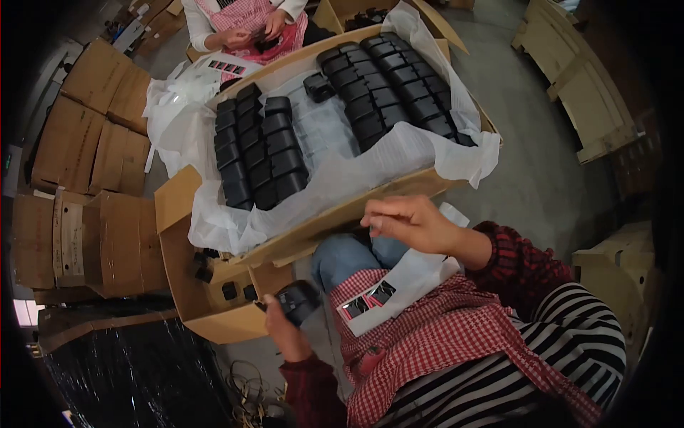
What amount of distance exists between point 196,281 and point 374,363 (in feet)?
3.269

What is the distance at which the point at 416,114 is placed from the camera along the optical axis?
44.3 centimetres

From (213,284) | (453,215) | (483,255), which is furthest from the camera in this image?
(213,284)

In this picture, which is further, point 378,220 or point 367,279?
point 367,279

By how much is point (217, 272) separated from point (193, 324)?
0.311 m

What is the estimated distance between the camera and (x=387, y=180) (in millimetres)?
415

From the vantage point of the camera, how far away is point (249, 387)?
2.916 feet

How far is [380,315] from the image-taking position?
0.421 meters

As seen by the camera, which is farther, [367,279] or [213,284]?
[213,284]

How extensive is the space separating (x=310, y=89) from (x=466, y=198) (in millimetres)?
720

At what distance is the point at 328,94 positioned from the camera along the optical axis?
55.2 cm

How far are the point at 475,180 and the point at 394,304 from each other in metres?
0.292

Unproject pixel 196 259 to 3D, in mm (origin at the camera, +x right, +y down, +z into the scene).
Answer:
(-733, 213, 959)

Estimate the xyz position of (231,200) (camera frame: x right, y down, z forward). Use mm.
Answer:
(-253, -42, 486)

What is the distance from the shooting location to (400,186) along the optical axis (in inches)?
16.44

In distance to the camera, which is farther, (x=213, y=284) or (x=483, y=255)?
(x=213, y=284)

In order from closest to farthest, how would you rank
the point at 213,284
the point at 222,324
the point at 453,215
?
the point at 453,215 < the point at 222,324 < the point at 213,284

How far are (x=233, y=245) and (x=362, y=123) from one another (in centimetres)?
40.1

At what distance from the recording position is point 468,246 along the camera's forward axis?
0.793 ft

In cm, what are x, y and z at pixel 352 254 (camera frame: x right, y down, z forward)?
(3.5, 7.8, 46.9)

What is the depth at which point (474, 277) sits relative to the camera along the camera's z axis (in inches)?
10.54

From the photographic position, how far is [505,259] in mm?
223

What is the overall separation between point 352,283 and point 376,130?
1.097 feet
